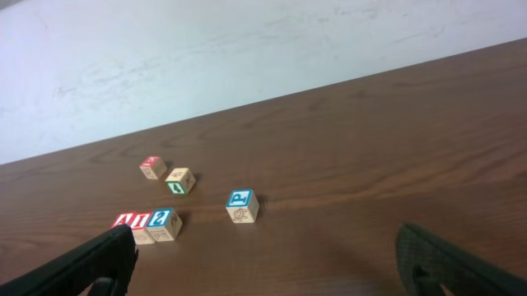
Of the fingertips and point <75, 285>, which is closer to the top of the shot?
The fingertips
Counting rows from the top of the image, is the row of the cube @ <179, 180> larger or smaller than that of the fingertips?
Smaller
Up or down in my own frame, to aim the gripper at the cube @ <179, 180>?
Down
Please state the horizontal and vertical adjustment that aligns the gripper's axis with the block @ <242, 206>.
Left 0.023 m / down 0.127 m
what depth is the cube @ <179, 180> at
0.405 m
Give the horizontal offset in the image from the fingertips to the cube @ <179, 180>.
Left 0.125 m
